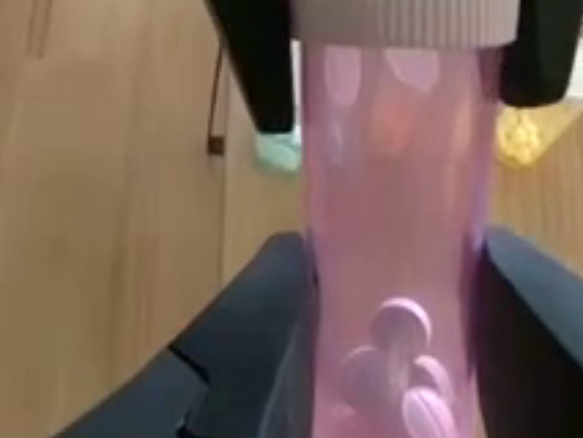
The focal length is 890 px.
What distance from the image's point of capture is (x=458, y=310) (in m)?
0.102

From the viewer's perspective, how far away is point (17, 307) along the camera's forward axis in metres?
0.457

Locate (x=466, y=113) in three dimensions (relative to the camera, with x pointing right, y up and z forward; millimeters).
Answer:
(18, 11, 92)

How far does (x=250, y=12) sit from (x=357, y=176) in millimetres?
23

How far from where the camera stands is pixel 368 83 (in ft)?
0.293

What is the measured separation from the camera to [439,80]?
0.291 feet

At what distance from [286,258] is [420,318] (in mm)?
17

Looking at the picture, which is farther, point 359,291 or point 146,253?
point 146,253

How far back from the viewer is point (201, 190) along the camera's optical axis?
1.622 ft

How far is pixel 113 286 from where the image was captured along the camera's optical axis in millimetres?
468

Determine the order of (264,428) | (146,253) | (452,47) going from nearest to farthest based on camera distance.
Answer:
(264,428), (452,47), (146,253)

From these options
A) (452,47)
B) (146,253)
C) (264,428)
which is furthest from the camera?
(146,253)

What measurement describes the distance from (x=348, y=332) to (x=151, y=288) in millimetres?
378

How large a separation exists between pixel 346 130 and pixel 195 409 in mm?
38

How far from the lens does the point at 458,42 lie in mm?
87

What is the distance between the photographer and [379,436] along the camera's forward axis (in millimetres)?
105

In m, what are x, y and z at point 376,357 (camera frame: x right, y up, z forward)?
(0.010, -0.015, 0.102)

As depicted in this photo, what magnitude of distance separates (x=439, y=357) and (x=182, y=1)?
1.529 feet

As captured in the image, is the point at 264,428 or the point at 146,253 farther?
the point at 146,253

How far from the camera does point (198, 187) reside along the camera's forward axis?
49.5cm

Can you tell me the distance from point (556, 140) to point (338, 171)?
28.9 centimetres

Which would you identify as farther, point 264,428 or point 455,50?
point 455,50

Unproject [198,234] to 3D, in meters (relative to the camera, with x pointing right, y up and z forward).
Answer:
(-0.050, -0.007, 0.485)
